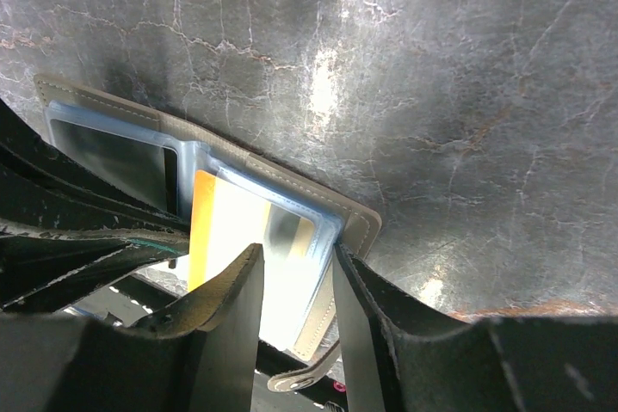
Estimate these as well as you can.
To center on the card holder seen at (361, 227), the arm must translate right.
